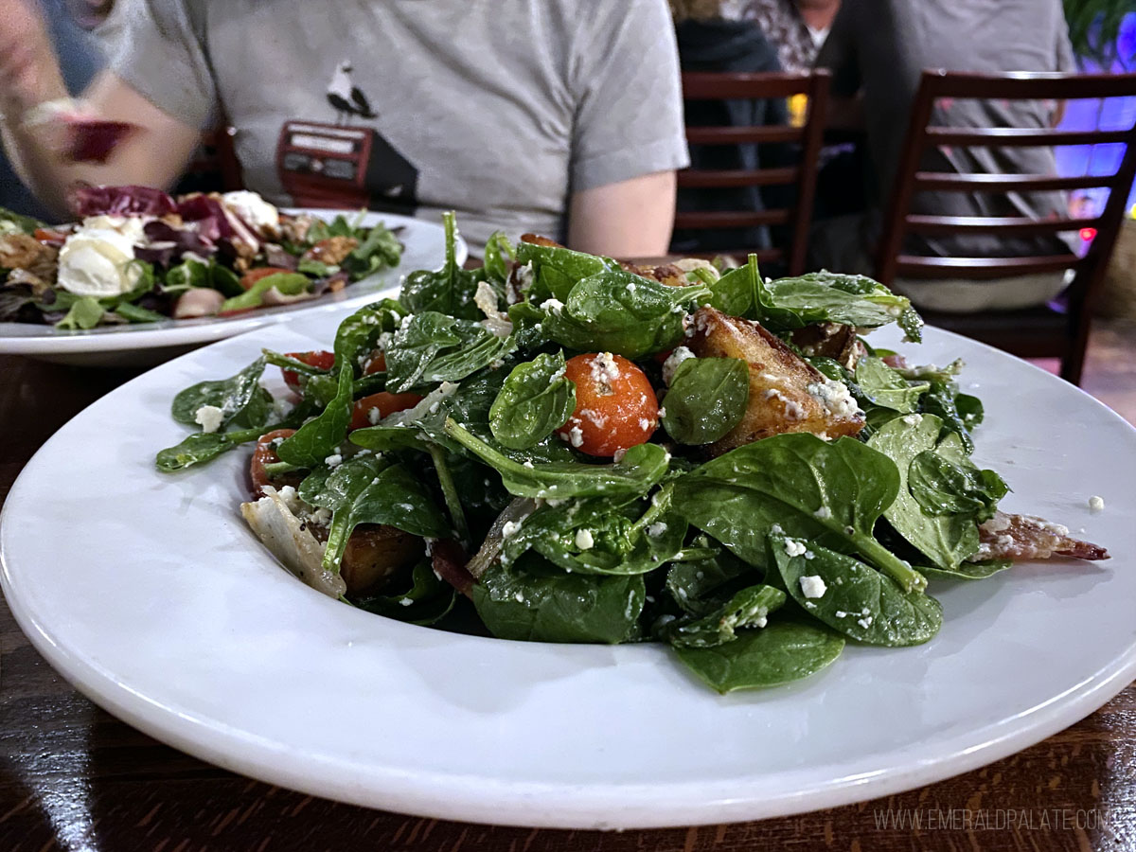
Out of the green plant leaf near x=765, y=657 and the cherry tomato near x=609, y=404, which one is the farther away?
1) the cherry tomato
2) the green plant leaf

1

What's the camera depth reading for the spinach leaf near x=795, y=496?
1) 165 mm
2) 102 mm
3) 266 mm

3

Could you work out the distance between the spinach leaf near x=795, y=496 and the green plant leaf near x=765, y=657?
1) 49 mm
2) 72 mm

1

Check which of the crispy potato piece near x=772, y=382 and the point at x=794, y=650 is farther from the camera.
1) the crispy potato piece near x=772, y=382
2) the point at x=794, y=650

1

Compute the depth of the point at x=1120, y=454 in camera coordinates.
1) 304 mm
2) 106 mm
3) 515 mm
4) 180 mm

1

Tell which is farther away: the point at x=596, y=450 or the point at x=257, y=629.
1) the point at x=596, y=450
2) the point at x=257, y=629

1

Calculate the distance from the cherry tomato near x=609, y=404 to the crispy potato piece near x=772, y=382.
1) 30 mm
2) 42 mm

2

